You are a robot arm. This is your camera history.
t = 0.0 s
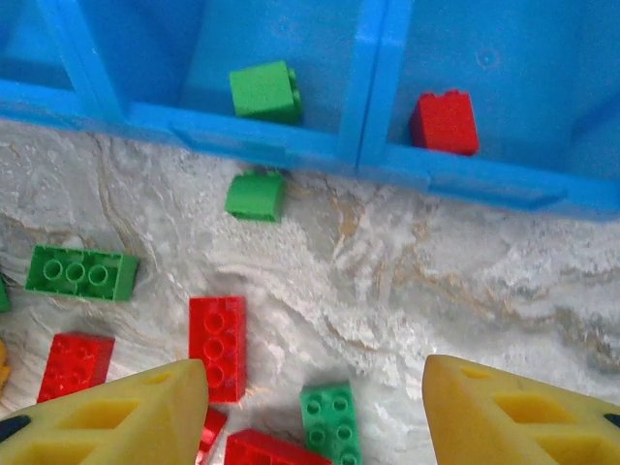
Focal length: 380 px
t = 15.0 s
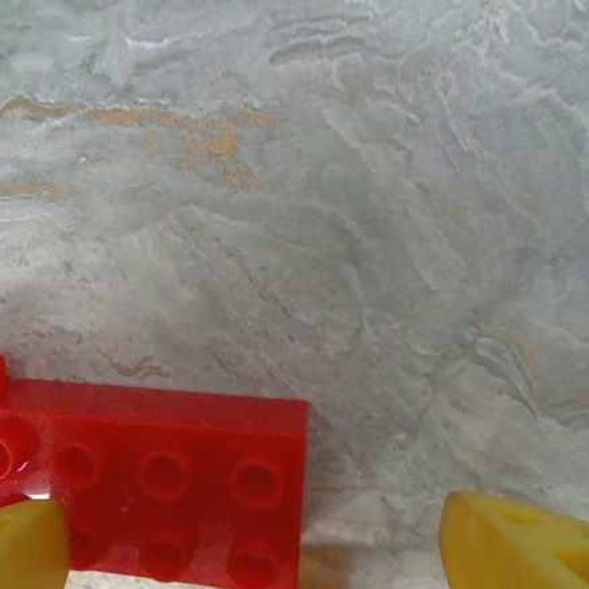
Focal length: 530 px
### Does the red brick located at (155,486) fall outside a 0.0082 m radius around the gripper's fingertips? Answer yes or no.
Yes.

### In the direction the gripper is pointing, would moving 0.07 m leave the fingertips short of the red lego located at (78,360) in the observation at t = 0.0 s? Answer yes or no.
Yes.

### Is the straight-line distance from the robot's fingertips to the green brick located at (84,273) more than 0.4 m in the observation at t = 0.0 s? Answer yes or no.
No.

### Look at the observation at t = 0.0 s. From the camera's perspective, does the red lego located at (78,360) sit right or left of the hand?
left

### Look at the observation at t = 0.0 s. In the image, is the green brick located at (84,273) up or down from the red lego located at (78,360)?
up

